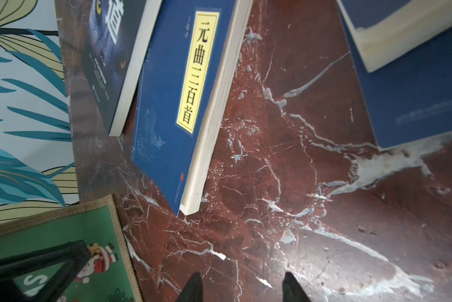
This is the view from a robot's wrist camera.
the navy book at (450, 87) vert. offset from the tool axis, wrist cam (cm)	8.0 up
side offset from the jaws to the navy book at (450, 87) (cm)	9.3 to the right
the navy book at (450, 87) approach depth from the gripper tips (cm)	3.2
